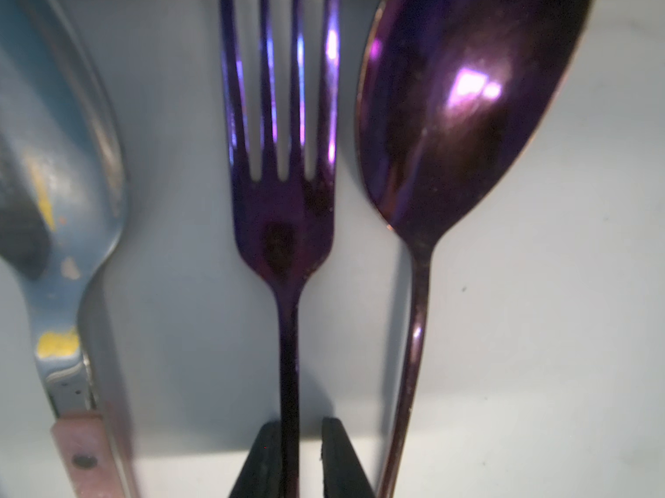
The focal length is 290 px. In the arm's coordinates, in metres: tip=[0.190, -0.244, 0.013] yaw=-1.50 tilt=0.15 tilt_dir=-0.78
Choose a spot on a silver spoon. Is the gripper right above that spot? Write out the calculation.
Silver spoon: at (37, 199)
Spot straight below the gripper: (305, 408)
Gap right in the picture: about -0.055 m
Gap up in the picture: about 0.067 m
Picture right, in the arm's axes = (cos(yaw), sin(yaw)) = (cos(-1.50), sin(-1.50)) = (0.071, -0.997)
Picture up, in the arm's axes = (-sin(yaw), cos(yaw)) = (0.997, 0.071)
Move = gap right * picture right + gap up * picture up = -0.055 * (0.071, -0.997) + 0.067 * (0.997, 0.071) = (0.063, 0.060) m
New position = tip + move = (0.190, -0.244) + (0.063, 0.060) = (0.253, -0.184) m
Length of the move = sqrt(0.063^2 + 0.060^2) = 0.087 m
Lined up (within 0.02 m)? 0.087 >= 0.02, so no
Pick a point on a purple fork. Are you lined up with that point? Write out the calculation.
Purple fork: at (281, 208)
Spot straight below the gripper: (305, 408)
Gap right in the picture: about -0.006 m
Gap up in the picture: about 0.064 m
Picture right, in the arm's axes = (cos(yaw), sin(yaw)) = (cos(-1.50), sin(-1.50)) = (0.071, -0.997)
Picture up, in the arm's axes = (-sin(yaw), cos(yaw)) = (0.997, 0.071)
Move = gap right * picture right + gap up * picture up = -0.006 * (0.071, -0.997) + 0.064 * (0.997, 0.071) = (0.063, 0.011) m
New position = tip + move = (0.190, -0.244) + (0.063, 0.011) = (0.253, -0.233) m
Length of the move = sqrt(0.063^2 + 0.011^2) = 0.064 m
Lined up (within 0.02 m)? 0.064 >= 0.02, so no
